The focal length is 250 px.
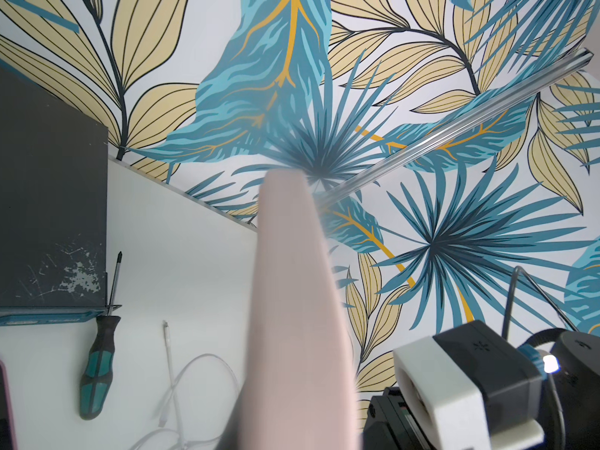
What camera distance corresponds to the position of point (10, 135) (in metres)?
0.26

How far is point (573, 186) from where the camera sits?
62.7 centimetres

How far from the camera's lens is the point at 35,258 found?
0.24 m

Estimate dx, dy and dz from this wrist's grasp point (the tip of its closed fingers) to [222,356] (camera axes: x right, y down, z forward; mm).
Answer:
(-142, 190, 383)

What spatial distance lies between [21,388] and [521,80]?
1095mm

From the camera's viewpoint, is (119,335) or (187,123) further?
(187,123)

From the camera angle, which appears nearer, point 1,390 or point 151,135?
point 1,390

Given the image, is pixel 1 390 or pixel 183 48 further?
pixel 183 48

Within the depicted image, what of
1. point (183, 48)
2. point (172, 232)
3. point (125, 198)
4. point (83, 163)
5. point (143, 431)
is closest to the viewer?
point (143, 431)

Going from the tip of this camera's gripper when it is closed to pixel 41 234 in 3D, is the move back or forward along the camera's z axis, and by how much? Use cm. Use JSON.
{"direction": "forward", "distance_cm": 15.7}

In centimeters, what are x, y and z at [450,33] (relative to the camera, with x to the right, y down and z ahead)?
(28.9, -34.8, 51.7)

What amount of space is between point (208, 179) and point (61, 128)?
0.993 ft

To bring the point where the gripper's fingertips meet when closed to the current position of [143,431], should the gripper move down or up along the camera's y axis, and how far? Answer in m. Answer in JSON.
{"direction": "down", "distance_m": 0.196}

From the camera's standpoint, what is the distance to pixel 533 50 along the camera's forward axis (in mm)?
637

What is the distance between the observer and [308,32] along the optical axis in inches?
16.10

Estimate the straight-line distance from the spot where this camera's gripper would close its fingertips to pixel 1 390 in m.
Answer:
0.30

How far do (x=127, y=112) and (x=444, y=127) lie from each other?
0.79 meters

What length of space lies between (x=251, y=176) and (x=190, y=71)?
29.3 cm

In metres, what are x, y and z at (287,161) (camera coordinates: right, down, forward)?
(-0.036, -0.156, 0.657)

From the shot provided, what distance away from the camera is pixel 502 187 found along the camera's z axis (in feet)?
2.25

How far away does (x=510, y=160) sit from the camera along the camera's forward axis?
0.69 m

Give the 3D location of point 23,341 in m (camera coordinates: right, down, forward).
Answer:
(-0.289, 0.113, 0.237)

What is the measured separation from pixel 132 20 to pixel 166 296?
38.2 cm

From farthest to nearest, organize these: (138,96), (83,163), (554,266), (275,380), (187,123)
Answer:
(554,266)
(187,123)
(138,96)
(83,163)
(275,380)

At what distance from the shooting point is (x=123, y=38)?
31.9cm

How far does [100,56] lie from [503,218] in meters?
0.87

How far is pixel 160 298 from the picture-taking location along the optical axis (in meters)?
0.41
